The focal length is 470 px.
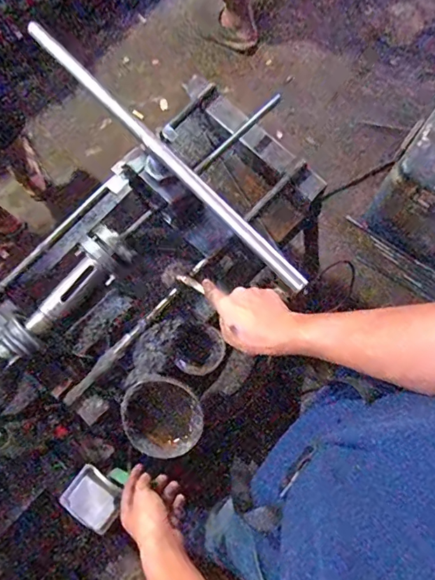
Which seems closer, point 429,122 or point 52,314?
point 52,314

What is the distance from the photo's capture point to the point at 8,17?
137.7 cm

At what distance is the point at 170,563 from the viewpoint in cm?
49.7

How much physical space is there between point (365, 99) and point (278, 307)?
3.937ft

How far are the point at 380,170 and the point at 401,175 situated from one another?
428mm

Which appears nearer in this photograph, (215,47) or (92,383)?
(92,383)

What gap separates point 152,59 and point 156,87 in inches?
3.55

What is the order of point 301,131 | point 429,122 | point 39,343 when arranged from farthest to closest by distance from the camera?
1. point 301,131
2. point 429,122
3. point 39,343

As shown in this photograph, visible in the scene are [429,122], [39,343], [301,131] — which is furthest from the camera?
[301,131]

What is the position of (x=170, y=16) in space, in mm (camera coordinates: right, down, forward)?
(-160, -929, 1578)

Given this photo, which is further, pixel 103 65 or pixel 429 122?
pixel 103 65

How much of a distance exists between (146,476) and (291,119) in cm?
125.0

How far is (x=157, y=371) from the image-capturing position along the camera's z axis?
708 mm

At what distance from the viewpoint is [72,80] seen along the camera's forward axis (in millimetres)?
1510

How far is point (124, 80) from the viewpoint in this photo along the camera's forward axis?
159.3 centimetres

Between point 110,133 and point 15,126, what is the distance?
30.2 cm

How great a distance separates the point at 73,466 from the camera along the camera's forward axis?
759 mm

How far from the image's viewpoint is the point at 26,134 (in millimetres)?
1482

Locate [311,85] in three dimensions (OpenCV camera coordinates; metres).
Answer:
(0.311, -0.676, 1.537)

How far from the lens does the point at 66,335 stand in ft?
2.214

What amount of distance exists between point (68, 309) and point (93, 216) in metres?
0.214

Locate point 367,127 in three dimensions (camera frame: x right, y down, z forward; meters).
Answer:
(0.484, -0.525, 1.501)

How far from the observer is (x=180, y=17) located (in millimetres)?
1576
